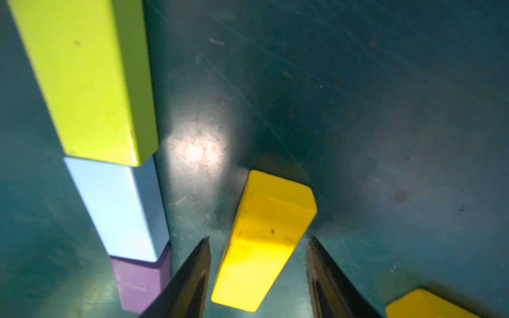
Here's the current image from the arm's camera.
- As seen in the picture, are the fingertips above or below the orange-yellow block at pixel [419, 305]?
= above
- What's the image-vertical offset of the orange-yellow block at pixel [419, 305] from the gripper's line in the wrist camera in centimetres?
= down by 3.7
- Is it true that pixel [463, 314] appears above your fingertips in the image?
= no
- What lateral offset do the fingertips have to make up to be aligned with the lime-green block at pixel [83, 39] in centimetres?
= left by 4.9
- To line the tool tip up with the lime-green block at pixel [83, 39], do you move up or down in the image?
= up
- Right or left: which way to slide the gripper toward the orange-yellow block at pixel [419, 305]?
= right
